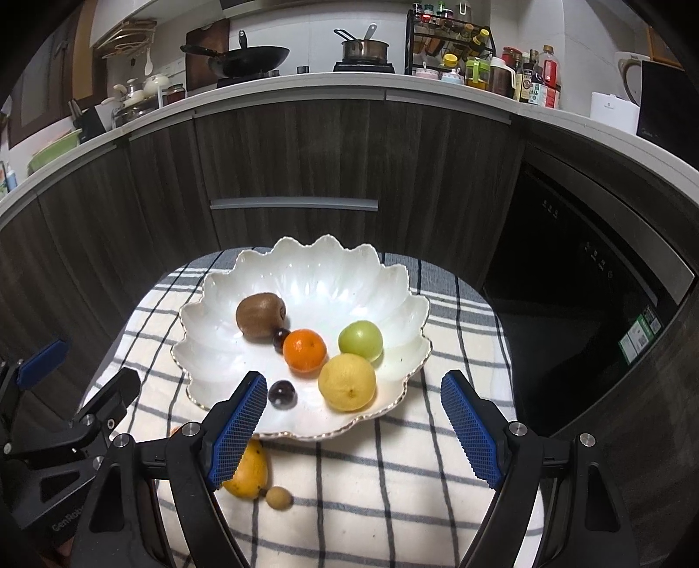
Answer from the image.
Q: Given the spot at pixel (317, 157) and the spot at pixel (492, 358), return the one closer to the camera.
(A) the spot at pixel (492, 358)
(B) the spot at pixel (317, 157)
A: A
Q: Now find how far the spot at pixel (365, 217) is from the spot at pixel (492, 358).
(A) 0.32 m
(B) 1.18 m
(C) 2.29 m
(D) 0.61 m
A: D
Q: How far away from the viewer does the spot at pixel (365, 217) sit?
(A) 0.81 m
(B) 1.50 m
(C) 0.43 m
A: A
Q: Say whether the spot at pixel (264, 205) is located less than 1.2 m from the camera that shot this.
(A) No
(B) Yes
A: B
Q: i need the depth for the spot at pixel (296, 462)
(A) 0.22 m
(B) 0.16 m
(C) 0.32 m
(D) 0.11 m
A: A
